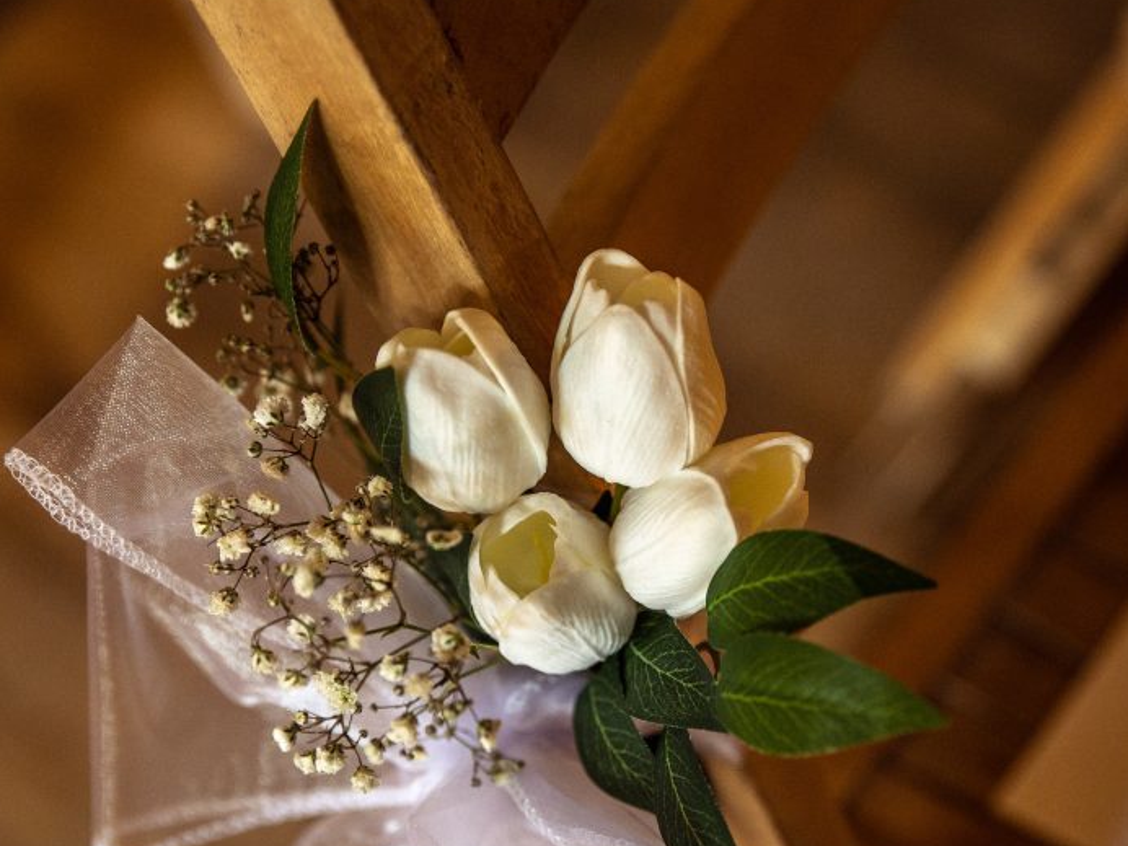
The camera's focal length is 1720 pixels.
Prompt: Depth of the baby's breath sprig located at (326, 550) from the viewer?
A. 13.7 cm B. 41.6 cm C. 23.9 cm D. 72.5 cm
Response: B

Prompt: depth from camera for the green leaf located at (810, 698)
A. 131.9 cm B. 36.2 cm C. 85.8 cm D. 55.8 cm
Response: B

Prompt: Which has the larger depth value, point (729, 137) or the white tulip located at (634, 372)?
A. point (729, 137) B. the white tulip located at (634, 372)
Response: A

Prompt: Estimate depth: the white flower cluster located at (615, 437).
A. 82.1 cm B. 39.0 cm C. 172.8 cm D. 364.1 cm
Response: B

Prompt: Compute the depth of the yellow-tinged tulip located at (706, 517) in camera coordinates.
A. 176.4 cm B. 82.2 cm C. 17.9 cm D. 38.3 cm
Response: D

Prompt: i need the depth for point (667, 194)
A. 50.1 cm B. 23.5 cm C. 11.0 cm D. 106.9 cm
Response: A

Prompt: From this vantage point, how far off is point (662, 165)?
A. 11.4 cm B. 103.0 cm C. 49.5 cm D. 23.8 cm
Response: C

